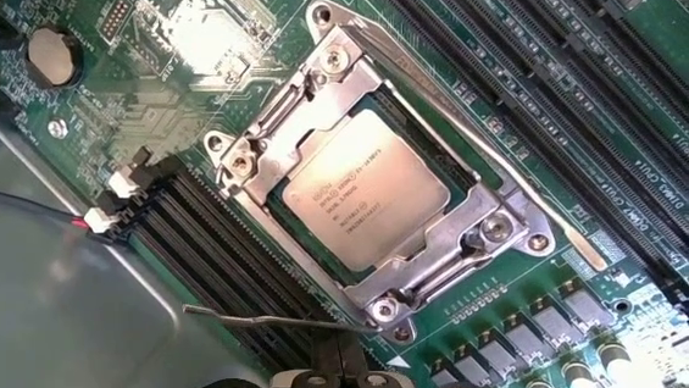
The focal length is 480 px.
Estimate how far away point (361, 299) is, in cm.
16.6
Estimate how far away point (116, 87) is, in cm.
17.7
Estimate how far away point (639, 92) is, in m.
0.123
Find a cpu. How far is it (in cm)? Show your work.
Position in the image: (366, 203)
Endpoints: (318, 240), (411, 148)
Apparent size = √((411 - 318)² + (240 - 148)²) = 131 px
Physical size ≈ 4.3 cm
Distance = focal length · physical size / apparent size = 480 · 4.3 / 131 = 15.8 cm
